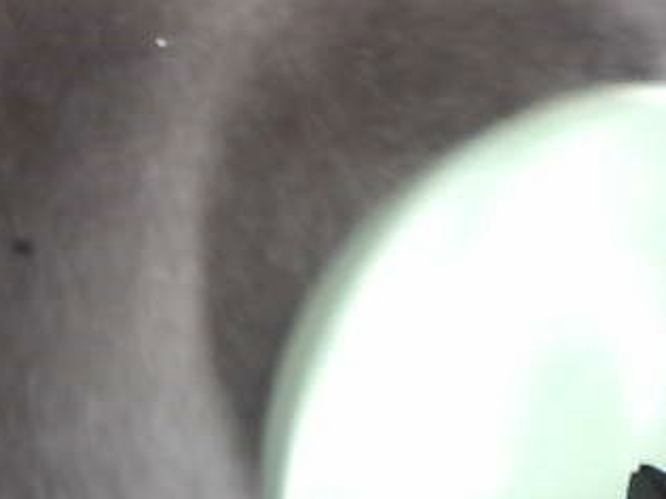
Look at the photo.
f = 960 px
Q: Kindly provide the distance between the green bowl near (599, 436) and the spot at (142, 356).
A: 10.8 cm
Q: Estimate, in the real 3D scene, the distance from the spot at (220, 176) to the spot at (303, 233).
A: 2.2 cm
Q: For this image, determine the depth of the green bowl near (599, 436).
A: 22.6 cm
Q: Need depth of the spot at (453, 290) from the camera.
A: 21.0 cm
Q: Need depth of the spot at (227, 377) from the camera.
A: 19.7 cm
